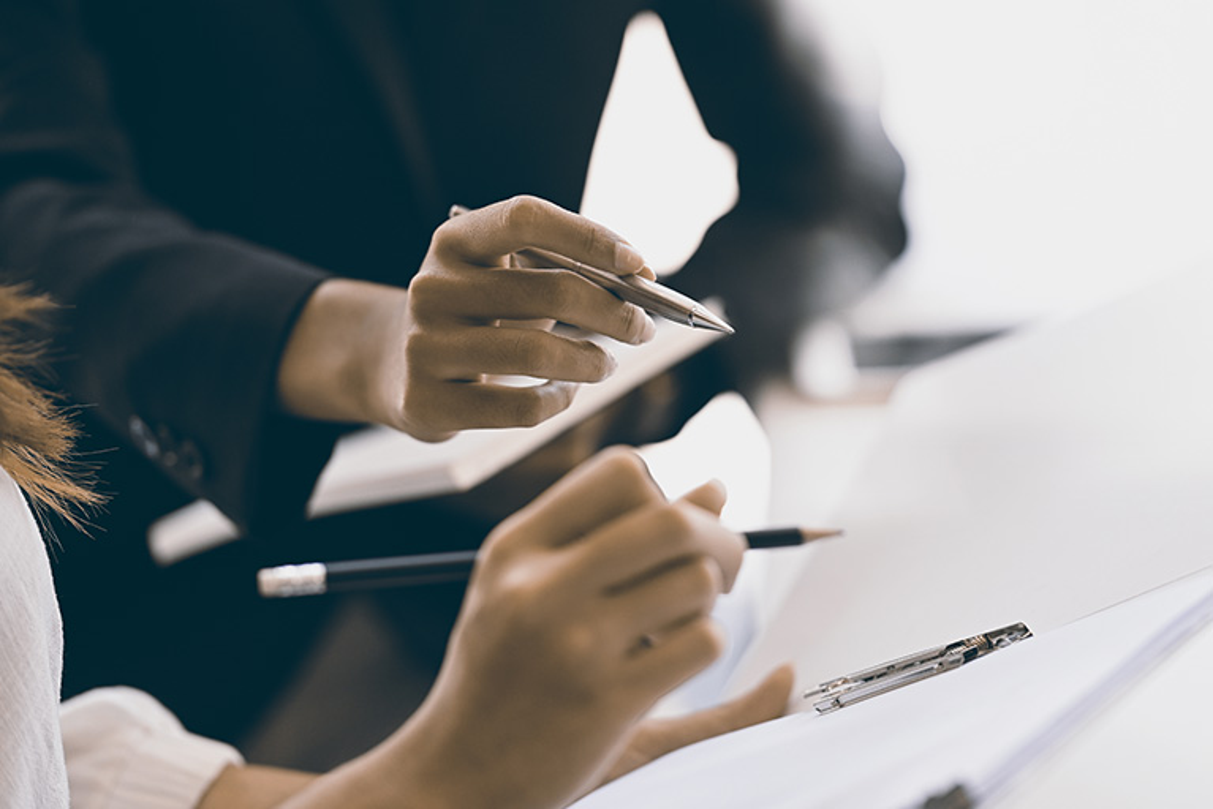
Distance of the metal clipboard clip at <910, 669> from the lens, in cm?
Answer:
around 48.1 cm
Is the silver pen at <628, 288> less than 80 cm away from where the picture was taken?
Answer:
yep
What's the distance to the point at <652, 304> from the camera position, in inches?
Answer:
around 18.4 in
